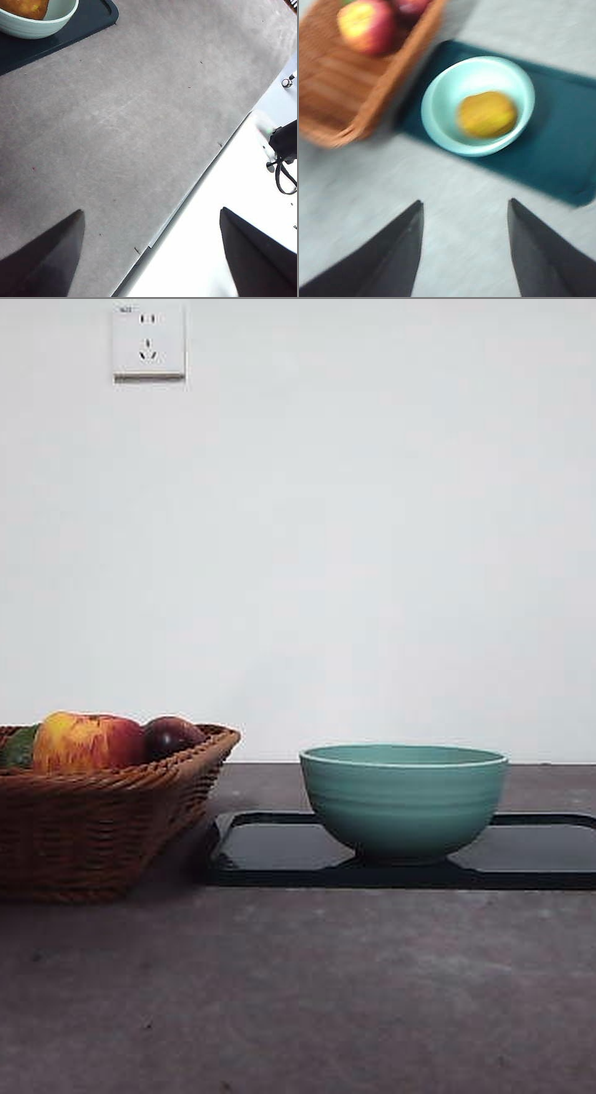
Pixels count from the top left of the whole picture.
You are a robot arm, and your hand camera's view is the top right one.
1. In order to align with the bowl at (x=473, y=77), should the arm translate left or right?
right
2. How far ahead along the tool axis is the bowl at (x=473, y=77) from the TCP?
301 millimetres
